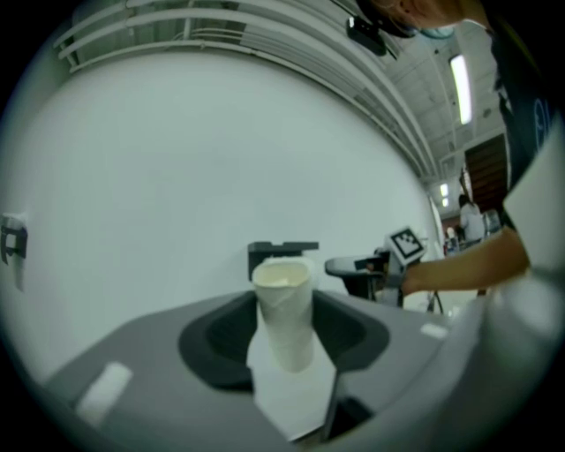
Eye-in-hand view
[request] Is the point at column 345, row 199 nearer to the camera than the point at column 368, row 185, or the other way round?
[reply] the point at column 345, row 199
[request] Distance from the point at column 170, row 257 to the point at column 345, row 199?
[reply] 27.0 in
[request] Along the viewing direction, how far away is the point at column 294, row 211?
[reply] 17.5 in
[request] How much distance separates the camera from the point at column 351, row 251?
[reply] 20.9 in
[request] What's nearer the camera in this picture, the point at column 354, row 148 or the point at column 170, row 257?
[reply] the point at column 170, row 257
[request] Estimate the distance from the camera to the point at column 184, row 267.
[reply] 10.6 in
